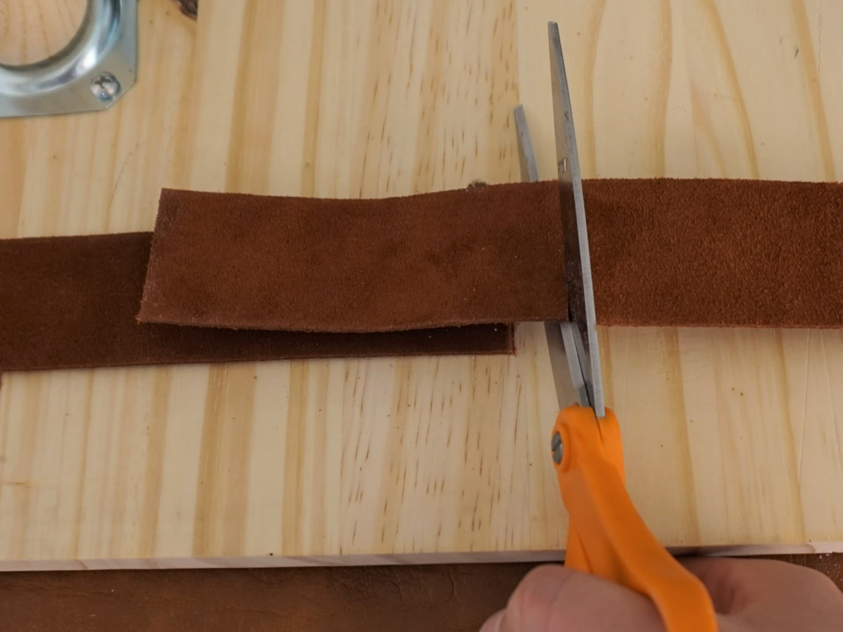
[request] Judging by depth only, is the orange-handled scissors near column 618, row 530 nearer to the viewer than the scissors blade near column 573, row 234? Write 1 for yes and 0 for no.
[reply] 1
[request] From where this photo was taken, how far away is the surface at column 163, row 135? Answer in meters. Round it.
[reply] 0.37 m
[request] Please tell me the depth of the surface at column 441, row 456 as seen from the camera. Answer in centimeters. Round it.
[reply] 33 cm
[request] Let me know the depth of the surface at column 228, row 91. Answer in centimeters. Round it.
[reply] 37 cm
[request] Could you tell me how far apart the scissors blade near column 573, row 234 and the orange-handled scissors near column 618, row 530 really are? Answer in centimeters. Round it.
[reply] 8 cm
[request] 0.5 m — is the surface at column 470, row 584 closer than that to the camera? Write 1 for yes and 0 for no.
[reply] 1
